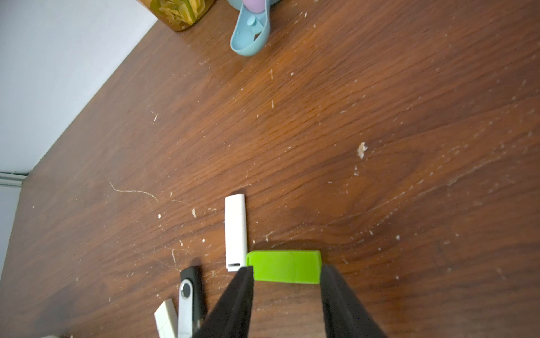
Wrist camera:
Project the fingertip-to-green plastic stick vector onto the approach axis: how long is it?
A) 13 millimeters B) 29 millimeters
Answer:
B) 29 millimeters
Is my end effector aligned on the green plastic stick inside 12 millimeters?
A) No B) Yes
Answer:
A) No
